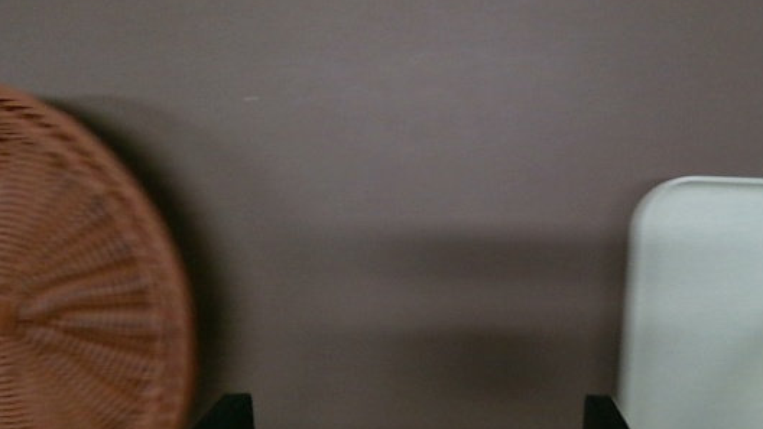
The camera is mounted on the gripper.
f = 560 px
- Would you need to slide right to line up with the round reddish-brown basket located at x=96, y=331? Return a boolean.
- False
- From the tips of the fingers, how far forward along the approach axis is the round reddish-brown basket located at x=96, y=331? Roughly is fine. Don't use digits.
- One hundred eighty-nine millimetres.
